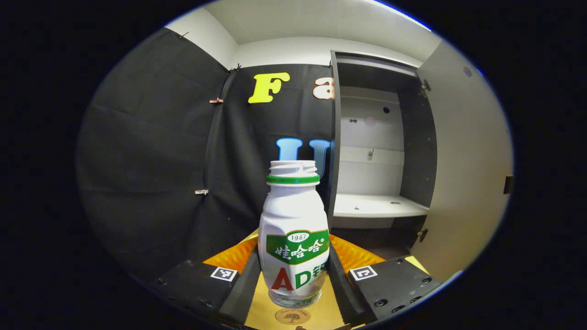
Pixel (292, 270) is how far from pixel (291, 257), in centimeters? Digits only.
1.4
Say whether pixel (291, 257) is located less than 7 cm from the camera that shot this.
nope
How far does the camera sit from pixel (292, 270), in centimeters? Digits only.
8.8
